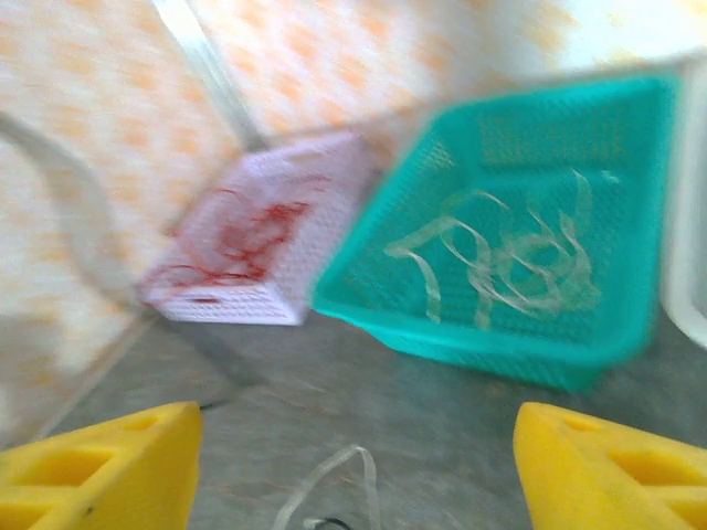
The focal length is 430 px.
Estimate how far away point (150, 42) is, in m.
0.716
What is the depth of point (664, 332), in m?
0.344
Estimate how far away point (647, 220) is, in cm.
30.3
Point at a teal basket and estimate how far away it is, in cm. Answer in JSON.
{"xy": [502, 254], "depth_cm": 47.0}
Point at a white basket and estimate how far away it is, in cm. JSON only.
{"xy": [315, 232], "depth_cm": 55.8}
